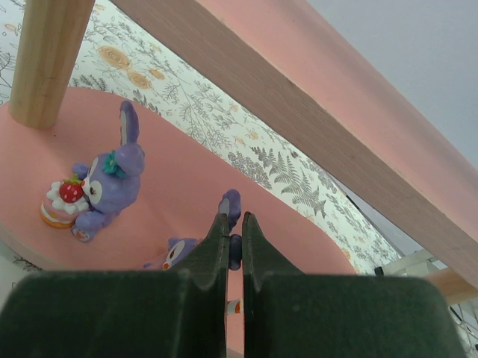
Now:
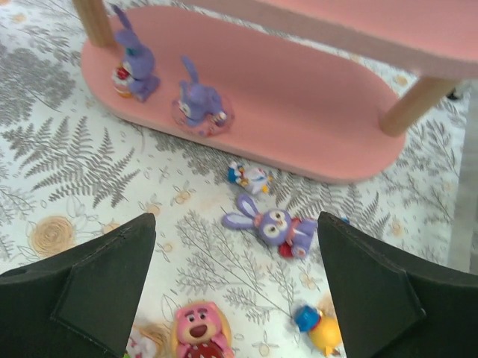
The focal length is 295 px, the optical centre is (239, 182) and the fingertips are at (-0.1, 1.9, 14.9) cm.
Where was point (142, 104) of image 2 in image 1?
[83, 244]
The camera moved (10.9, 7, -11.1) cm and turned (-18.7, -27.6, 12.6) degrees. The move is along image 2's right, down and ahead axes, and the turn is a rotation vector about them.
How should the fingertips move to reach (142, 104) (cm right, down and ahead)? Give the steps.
In image 1: (83, 244)
Lens distortion: small
With the camera's turn undone = (83, 244) rotated by (18.7, 27.6, -12.6) degrees = (244, 158)
Parallax in x = 244 - 142 = 102 px
Pixels from centre = 244 - 239 = 5 px
Depth = (focal length * move right - pixels from centre * move ahead) / parallax = (295 * 10.9 - 5 * (-11.1)) / 102 = (3215.5 - (-55.5)) / 102 = 3271 / 102 = 32.1 cm
Right of the camera = (x - centre x) * depth / focal length = (142 - 239) * 32.1 / 295 = -10.6 cm
Down from the camera = (y - centre y) * depth / focal length = (104 - 182) * 32.1 / 295 = -8.5 cm
From the fingertips = (right, down, depth) - fingertips = (-10.6, -8.5, 32.1) - (-0.1, 1.9, 14.9) = (-10.5, -10.4, 17.2) cm
Would closing now pinch that exact spot? no
